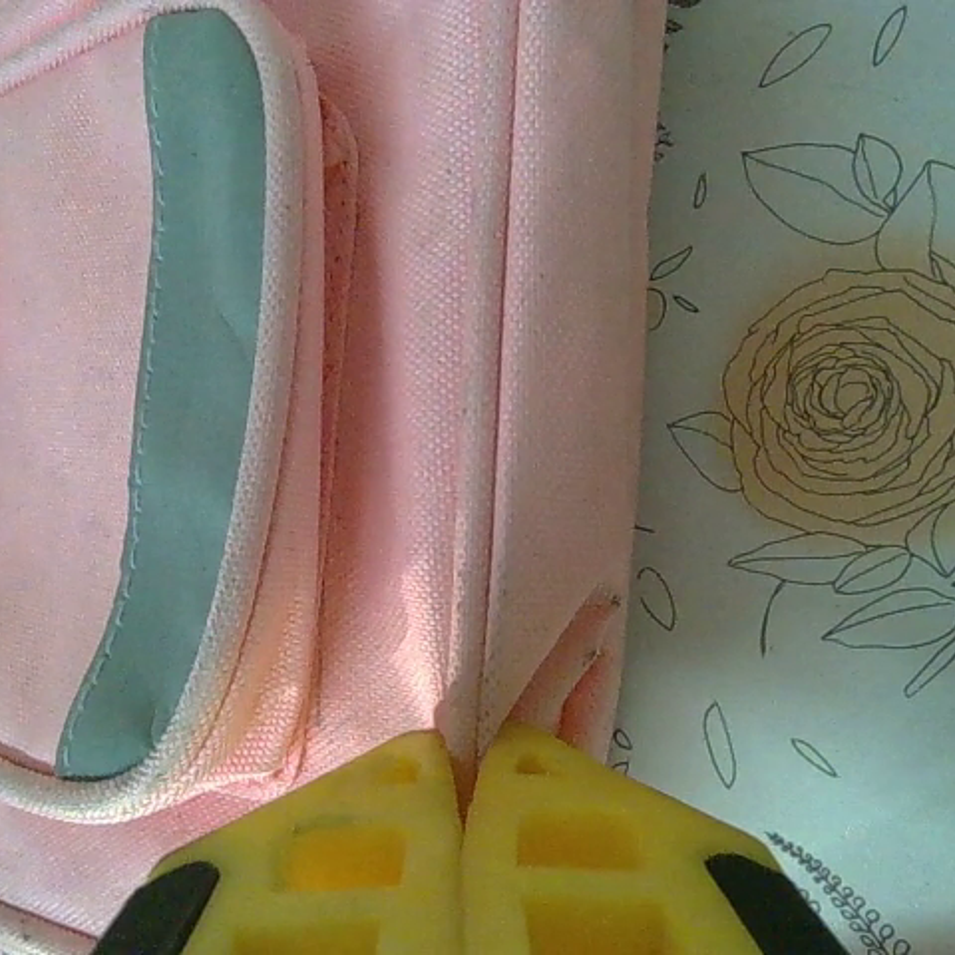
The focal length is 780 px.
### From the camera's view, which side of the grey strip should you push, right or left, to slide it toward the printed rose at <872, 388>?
Left.

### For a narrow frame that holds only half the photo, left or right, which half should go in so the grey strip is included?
Left.

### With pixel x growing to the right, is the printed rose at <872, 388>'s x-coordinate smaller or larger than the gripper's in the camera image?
Larger.

